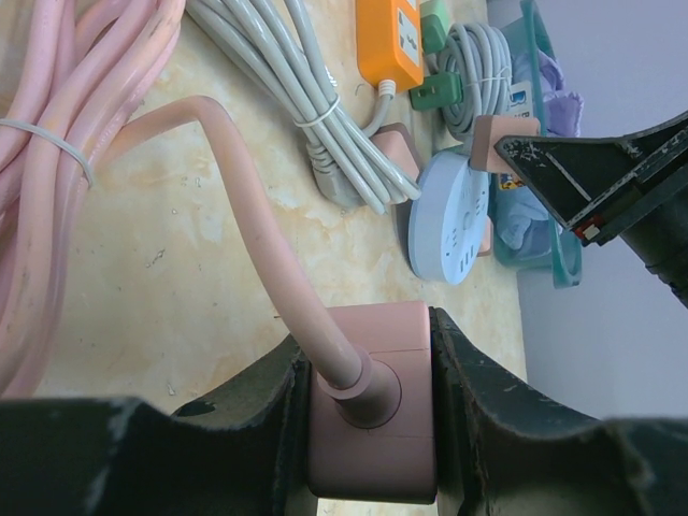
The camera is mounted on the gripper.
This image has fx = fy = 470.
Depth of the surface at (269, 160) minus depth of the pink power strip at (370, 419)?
about 6.2 in
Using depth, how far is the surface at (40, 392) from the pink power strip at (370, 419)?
about 4.5 in
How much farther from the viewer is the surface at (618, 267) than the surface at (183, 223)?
about 18.8 in
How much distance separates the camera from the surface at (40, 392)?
about 5.9 in
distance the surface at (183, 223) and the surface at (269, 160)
about 2.6 in
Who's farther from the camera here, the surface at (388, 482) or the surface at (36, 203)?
the surface at (36, 203)
